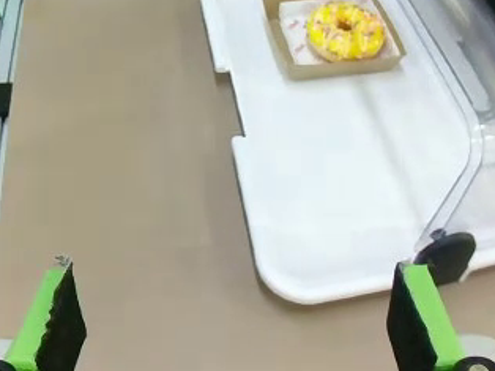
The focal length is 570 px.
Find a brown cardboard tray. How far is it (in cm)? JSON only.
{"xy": [297, 71], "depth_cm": 63.3}
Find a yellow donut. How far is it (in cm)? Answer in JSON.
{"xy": [346, 32], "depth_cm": 65.0}
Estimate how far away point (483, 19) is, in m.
0.424
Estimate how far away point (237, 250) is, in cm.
50.8
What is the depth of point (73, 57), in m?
0.687
